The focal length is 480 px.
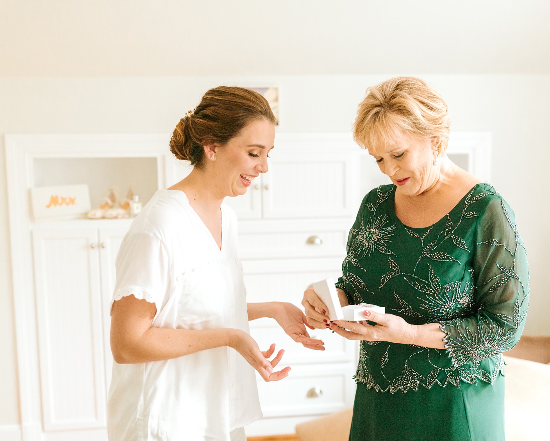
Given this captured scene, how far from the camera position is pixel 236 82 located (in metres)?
2.84

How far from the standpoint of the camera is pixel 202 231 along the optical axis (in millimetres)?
1244

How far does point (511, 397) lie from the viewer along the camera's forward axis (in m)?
2.23

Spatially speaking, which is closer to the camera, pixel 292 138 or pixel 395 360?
pixel 395 360

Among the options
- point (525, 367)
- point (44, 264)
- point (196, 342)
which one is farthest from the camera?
point (44, 264)

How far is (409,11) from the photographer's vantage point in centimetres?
257

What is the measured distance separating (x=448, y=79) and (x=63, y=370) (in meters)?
2.93

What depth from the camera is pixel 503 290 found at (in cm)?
117

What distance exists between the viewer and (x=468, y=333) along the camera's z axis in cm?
119

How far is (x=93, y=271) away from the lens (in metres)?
2.82

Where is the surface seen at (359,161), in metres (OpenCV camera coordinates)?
(0.52, -0.36, 2.97)

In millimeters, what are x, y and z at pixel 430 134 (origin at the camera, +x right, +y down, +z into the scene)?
(401, -222, 1250)

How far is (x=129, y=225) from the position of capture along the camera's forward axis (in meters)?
2.91

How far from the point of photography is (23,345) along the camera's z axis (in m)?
2.83

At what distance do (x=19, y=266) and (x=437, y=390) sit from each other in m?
2.44

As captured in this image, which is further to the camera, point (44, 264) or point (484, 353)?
point (44, 264)

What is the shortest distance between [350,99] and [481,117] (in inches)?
33.8

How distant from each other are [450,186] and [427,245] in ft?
0.57

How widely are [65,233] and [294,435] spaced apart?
6.13 feet

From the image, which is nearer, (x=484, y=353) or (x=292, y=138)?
(x=484, y=353)

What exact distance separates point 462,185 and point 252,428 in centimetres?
232

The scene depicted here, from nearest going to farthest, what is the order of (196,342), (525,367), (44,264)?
(196,342) → (525,367) → (44,264)

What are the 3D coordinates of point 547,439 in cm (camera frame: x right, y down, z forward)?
(111, 89, 196)
